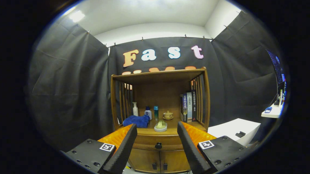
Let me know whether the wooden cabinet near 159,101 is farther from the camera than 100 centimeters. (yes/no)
No.
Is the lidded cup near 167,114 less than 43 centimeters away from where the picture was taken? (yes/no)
No.
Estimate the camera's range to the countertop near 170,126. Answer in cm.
Roughly 57.9 centimeters.
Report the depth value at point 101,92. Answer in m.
Roughly 1.136 meters.
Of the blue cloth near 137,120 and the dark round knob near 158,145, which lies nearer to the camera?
The dark round knob.
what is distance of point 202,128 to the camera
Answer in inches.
Roughly 17.2 inches.
